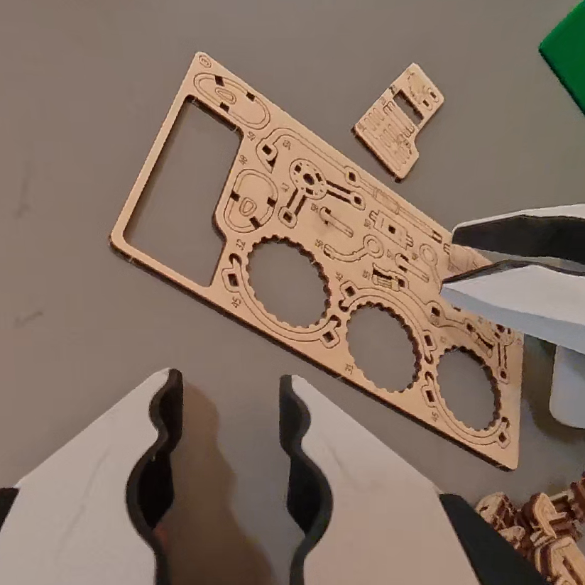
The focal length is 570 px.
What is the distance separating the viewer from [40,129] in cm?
17.1

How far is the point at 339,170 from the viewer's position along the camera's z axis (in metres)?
0.234

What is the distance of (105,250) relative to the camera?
6.43 inches

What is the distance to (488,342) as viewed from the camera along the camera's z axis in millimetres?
238

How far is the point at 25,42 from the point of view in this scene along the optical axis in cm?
18.2

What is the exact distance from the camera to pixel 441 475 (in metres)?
0.195

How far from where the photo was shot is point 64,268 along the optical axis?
15.4cm

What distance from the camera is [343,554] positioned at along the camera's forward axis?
0.251 ft
